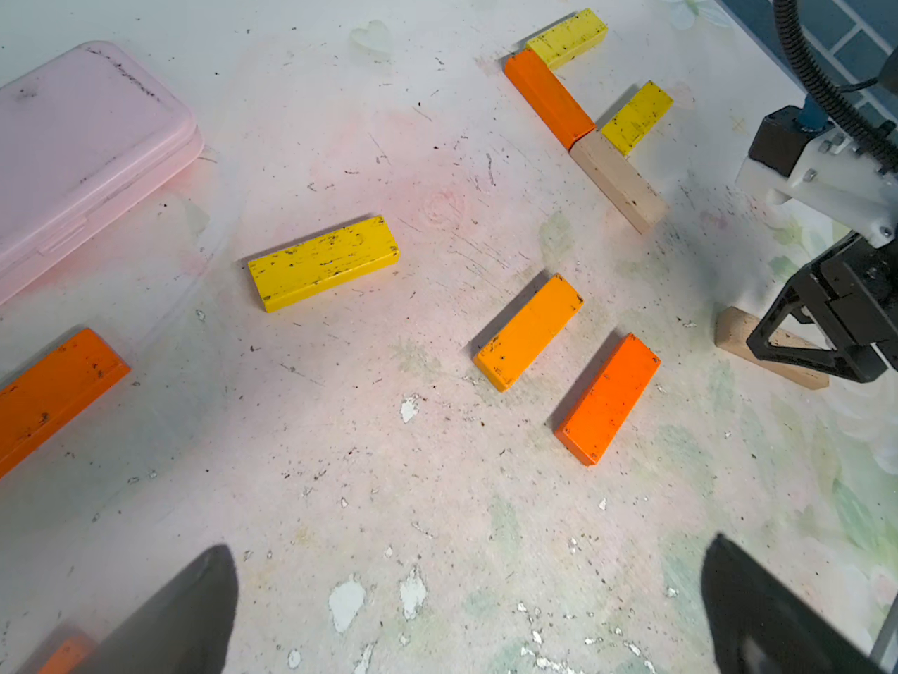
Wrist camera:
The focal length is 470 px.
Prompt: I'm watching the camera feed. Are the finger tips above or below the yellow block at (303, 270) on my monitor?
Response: The finger tips appear below the yellow block at (303, 270) in the photo.

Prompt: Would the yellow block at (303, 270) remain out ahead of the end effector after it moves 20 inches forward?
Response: nope

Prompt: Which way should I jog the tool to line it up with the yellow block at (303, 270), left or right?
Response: The yellow block at (303, 270)? left.

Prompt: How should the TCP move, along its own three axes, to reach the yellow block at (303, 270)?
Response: Move 4.0 inches left, 1.6 inches down and 7.9 inches forward.

